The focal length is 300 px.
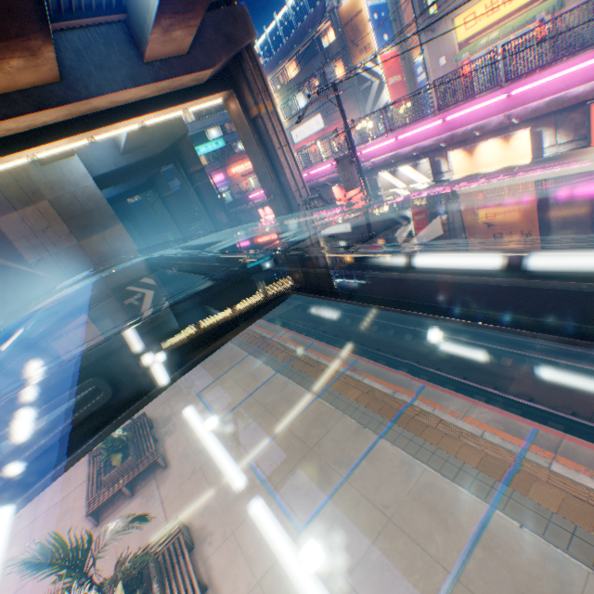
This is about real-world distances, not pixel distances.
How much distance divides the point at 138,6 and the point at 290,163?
9233 millimetres

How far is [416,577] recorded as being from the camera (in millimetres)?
5777

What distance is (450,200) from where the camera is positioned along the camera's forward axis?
4062 mm

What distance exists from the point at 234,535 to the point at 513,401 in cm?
898

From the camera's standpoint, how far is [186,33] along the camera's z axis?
39.6 ft

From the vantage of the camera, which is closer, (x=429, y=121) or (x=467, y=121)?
(x=467, y=121)

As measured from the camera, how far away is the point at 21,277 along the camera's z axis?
18.9 meters

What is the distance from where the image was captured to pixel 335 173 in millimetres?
17438

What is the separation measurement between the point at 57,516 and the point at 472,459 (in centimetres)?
1472

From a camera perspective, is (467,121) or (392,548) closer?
(392,548)

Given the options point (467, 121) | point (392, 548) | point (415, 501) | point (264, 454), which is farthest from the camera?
point (467, 121)

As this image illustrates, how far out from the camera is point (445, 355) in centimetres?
1209

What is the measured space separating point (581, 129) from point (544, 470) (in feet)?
32.5

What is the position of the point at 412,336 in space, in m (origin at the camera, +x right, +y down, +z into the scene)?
(5.38, 1.84, 13.83)

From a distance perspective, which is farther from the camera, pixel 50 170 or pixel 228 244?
pixel 228 244

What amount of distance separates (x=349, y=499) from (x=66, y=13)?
60.1 feet

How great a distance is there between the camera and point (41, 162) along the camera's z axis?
59.5ft

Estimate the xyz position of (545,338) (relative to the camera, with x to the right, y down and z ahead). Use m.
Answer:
(0.94, 0.16, 1.13)

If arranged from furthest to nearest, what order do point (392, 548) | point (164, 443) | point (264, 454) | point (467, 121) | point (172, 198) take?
point (172, 198)
point (164, 443)
point (467, 121)
point (264, 454)
point (392, 548)

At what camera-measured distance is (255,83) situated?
1576 cm

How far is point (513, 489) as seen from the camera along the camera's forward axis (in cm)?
637

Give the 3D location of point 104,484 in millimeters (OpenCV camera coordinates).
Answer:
(-7052, 6848, 10875)

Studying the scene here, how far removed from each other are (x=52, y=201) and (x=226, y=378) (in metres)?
16.6
